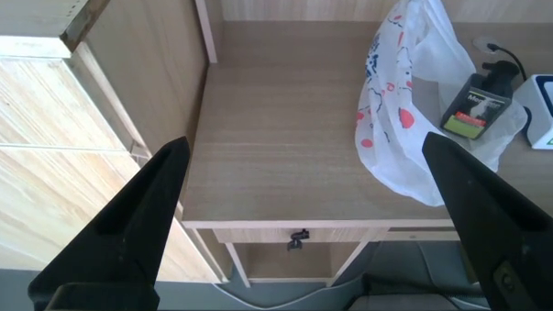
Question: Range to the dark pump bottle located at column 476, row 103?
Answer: ~0.451 m

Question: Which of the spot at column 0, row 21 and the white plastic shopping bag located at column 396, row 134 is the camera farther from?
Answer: The white plastic shopping bag located at column 396, row 134

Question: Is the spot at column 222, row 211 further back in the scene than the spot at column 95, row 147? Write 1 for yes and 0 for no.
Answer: 1

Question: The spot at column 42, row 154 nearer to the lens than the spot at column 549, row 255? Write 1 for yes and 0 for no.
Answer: 0

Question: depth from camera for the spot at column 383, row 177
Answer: ~0.415 m

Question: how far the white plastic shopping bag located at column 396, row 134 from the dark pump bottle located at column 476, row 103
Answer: ~0.139 m

